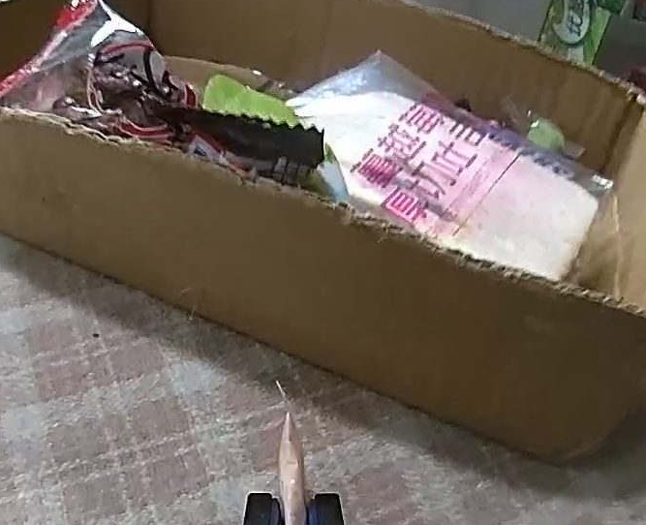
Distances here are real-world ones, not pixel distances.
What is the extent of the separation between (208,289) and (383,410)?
0.059 metres

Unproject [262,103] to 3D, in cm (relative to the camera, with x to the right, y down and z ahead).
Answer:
(-1.5, -4.1, 14.7)

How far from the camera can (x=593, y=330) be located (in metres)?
0.118

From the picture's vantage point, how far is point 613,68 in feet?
2.616

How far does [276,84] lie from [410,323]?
7.64 inches

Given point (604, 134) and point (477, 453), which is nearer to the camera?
point (477, 453)

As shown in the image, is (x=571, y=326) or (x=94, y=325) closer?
(x=571, y=326)

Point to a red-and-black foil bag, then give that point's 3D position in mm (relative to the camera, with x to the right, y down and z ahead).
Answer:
(92, 74), at (-60, -52, 146)

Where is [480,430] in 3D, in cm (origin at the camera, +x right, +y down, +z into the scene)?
(4.4, 4.5, 15.7)

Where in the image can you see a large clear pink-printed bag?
[460, 180]

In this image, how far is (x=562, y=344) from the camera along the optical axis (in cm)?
12.3

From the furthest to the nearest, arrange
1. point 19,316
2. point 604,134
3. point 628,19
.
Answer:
point 628,19
point 604,134
point 19,316

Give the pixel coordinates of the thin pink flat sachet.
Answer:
(292, 480)

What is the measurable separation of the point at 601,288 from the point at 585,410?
0.213 feet

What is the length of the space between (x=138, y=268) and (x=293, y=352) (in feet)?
0.169

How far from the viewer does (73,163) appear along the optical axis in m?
0.142

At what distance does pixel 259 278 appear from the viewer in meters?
0.147

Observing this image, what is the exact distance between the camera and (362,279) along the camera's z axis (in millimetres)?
132

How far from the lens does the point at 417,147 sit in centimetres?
18.3

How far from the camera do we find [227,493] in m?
0.136

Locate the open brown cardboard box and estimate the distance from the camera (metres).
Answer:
[305, 287], 0.143 metres
